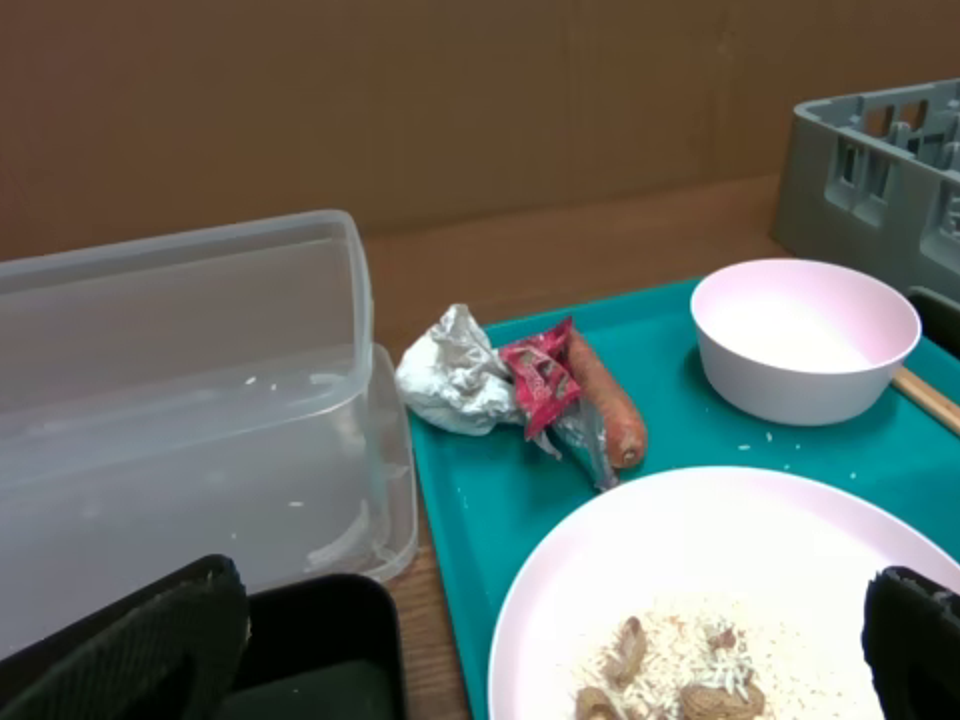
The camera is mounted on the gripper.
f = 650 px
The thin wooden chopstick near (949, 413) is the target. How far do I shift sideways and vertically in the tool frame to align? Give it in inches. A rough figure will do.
It's 8 in right and 4 in down.
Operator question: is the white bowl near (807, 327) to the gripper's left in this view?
no
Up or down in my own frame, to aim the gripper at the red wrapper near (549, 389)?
Move down.
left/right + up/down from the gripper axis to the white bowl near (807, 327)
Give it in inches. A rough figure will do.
It's 6 in right and 3 in down in the gripper's frame.
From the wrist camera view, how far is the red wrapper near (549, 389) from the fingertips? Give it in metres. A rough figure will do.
0.21 m away.
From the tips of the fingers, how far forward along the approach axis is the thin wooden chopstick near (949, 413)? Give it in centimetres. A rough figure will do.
23 cm.
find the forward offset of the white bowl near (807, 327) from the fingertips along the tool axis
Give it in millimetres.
290 mm.
